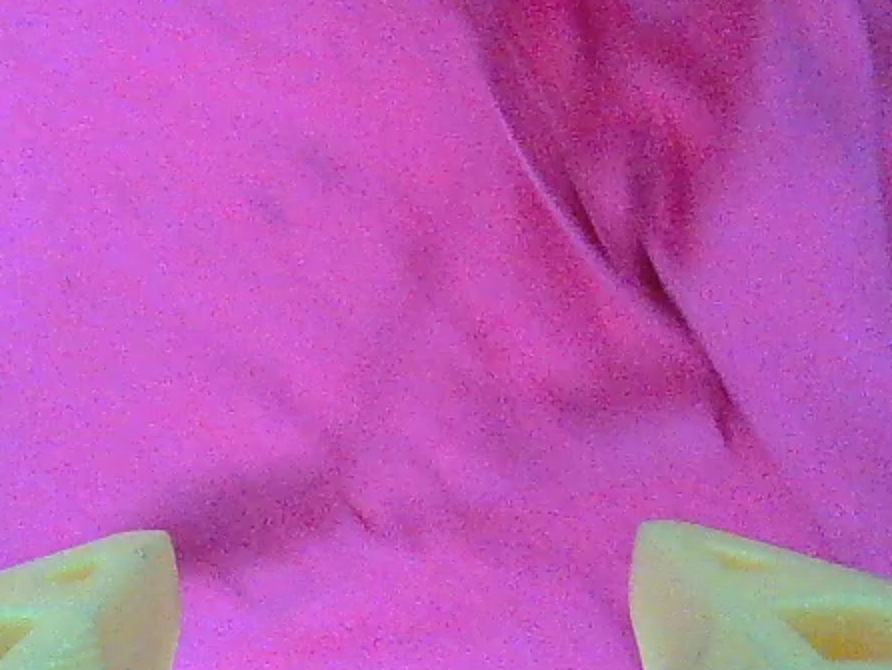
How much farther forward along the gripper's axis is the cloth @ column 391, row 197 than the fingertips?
Around 5.2 in forward.
